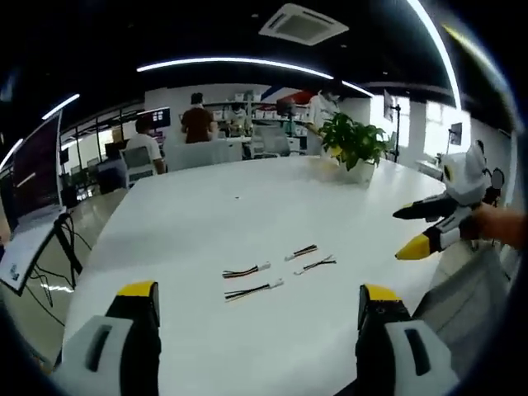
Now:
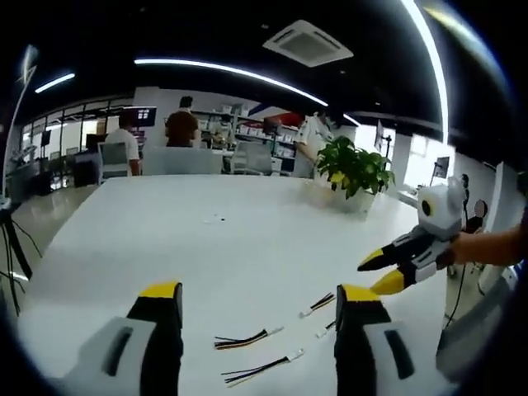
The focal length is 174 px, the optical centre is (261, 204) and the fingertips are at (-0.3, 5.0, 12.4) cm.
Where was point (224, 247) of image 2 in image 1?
[238, 217]
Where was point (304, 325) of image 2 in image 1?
[287, 265]
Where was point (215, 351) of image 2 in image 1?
[223, 279]
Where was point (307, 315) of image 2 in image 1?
[290, 259]
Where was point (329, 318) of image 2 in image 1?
[308, 262]
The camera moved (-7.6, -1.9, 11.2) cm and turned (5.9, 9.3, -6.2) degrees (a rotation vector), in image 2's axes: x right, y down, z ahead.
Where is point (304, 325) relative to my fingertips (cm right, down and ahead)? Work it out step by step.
Same point in image 1: (287, 265)
Lens distortion: too large to triangulate
Estimated depth ~ 19.6 cm
Right of the camera ~ 6.0 cm
Down from the camera ~ 16.9 cm
Offset = (right, down, depth) - fingertips = (6.0, 16.9, 19.6) - (-0.3, 5.0, 12.4) = (6.3, 11.9, 7.2) cm
If I closed now, would that point be between the fingertips? no
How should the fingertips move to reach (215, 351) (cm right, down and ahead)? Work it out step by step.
Same point in image 1: (223, 279)
Lens distortion: too large to triangulate
Estimated depth ~ 14.4 cm
Right of the camera ~ -5.4 cm
Down from the camera ~ 17.0 cm
Offset = (right, down, depth) - fingertips = (-5.4, 17.0, 14.4) - (-0.3, 5.0, 12.4) = (-5.1, 12.0, 2.0) cm
If I closed now, would that point be between the fingertips? no
